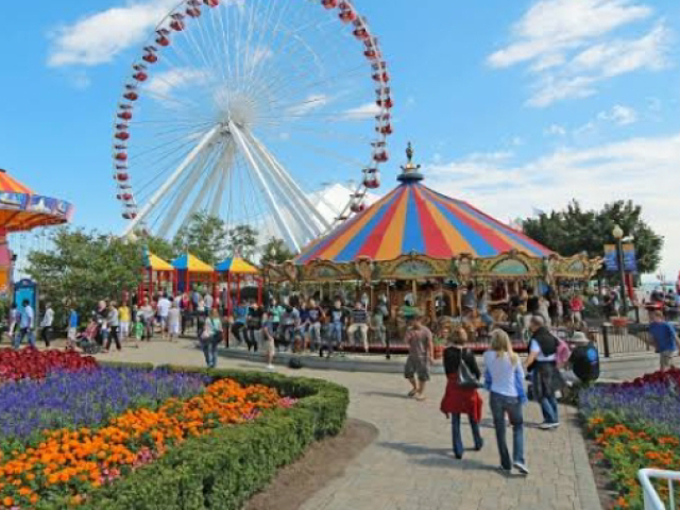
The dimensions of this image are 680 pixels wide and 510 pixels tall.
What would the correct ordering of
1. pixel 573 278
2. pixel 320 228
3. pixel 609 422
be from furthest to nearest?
pixel 320 228
pixel 573 278
pixel 609 422

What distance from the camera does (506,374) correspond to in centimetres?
545

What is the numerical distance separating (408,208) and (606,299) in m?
9.96

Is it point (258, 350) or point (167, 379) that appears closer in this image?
point (167, 379)

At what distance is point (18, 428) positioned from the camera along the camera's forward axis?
16.7ft

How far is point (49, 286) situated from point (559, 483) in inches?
730

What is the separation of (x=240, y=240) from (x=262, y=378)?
147 ft

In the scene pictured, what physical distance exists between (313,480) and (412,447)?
1459mm

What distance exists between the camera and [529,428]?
7.04 meters

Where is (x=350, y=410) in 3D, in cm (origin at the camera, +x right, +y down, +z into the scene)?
(15, 226, 820)

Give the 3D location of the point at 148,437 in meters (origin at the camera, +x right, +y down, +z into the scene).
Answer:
(-1.73, 1.64, 5.10)

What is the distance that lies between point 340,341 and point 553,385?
6739 millimetres

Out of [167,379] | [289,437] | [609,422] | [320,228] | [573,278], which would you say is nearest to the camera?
[289,437]

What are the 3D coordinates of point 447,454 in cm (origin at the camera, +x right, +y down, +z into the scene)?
(114, 210, 596)

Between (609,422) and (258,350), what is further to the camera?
(258,350)

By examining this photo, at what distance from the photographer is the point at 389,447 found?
6.29m

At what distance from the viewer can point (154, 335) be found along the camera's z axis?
2036 cm

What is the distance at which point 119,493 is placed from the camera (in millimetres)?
3508

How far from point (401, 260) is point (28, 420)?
10.8m

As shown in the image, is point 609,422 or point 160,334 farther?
point 160,334

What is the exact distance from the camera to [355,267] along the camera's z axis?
603 inches

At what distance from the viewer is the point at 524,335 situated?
44.3ft

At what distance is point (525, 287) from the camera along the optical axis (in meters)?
19.3
